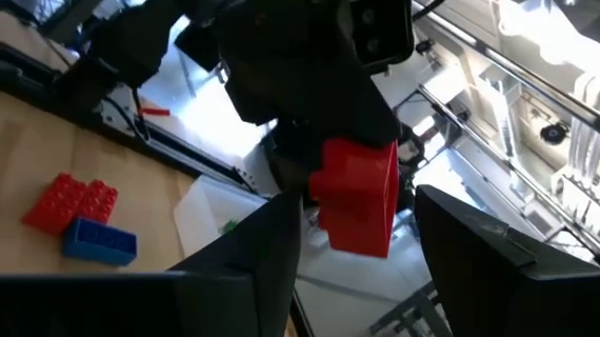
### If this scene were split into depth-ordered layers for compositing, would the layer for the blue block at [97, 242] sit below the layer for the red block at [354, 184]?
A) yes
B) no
A) yes

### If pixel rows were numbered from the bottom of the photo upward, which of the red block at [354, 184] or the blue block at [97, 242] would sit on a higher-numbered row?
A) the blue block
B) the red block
B) the red block

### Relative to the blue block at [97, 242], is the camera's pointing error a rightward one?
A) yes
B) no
A) yes

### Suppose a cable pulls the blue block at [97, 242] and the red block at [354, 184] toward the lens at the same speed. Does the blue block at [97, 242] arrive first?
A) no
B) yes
A) no

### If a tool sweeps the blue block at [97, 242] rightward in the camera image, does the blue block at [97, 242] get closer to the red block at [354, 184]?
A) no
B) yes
B) yes

